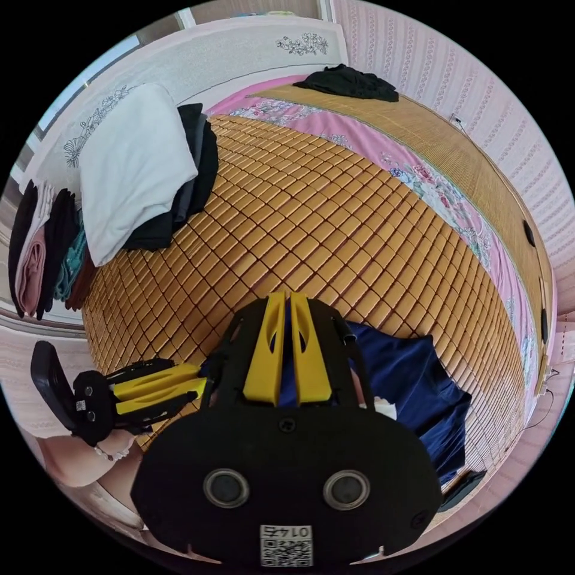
need distance the point at (347, 297) to the point at (247, 215)
[a] 0.20 m [b] 0.10 m
a
How far from the camera would you say the point at (435, 306) is?
[a] 0.07 m [b] 0.12 m [c] 0.04 m [d] 0.20 m
d
What distance separates the point at (229, 208) from the camera?
[a] 0.26 m [b] 0.50 m [c] 0.97 m [d] 0.13 m
a
please estimate depth for the point at (347, 297)
[a] 0.21 m [b] 0.13 m [c] 0.35 m
a
From the camera's point of view, which is nearer: the point at (393, 274) or the point at (243, 151)?
[a] the point at (243, 151) [b] the point at (393, 274)
b
